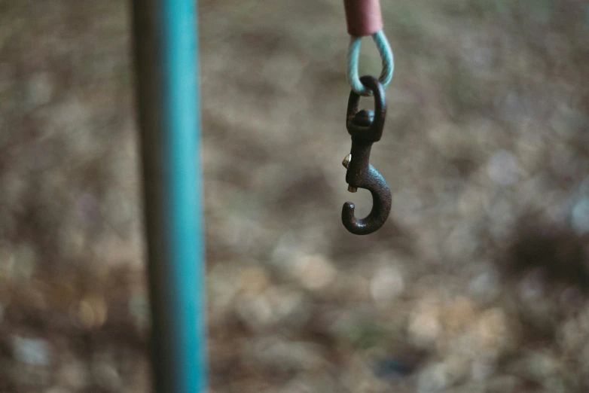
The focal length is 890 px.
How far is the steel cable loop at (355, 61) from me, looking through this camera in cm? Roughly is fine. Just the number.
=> 50
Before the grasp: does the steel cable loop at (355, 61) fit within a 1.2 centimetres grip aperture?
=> no
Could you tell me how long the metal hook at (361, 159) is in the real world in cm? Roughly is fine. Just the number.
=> 9
